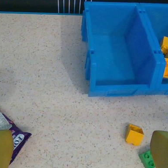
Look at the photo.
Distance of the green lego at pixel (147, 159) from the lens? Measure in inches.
Roughly 13.7 in.

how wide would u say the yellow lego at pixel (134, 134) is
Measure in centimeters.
I'd put it at 3.7 cm.

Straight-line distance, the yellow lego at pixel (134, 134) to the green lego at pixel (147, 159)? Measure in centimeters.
They're about 5.4 cm apart.

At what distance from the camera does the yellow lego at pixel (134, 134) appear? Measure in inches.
The yellow lego at pixel (134, 134) sits about 14.4 in away.

